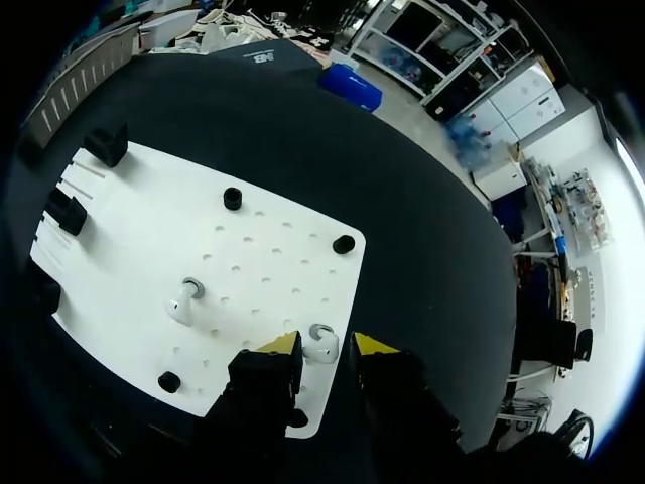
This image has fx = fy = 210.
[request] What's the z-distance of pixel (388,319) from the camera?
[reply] 16.0 centimetres
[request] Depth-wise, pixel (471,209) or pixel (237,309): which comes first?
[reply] pixel (237,309)
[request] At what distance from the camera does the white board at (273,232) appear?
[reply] 13.5 centimetres
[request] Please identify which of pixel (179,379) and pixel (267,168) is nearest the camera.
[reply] pixel (179,379)
